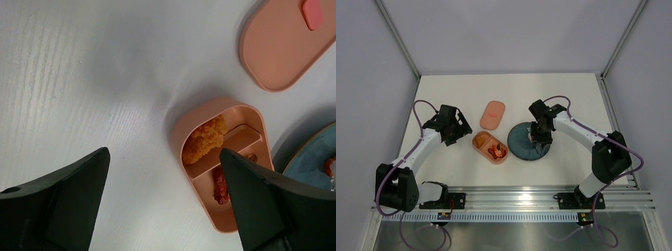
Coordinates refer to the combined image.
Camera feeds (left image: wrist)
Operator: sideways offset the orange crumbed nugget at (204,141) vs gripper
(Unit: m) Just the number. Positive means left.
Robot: -0.038
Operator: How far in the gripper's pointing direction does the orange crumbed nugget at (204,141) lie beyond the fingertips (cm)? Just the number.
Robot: 4.6
